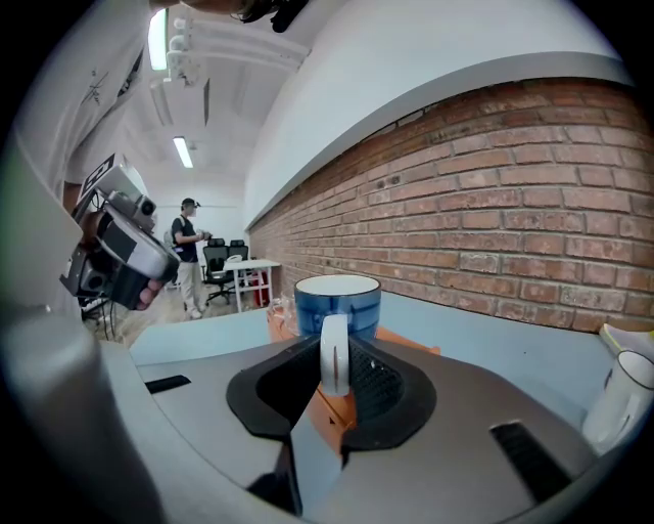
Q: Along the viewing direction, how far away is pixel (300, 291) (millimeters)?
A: approximately 120 millimeters
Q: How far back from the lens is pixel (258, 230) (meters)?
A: approximately 2.787 meters
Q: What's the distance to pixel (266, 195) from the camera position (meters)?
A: approximately 1.589 meters
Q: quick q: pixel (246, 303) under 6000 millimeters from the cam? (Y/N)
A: Y
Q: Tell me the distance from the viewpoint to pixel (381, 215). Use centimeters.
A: approximately 59.0 centimeters
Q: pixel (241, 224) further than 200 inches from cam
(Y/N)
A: N
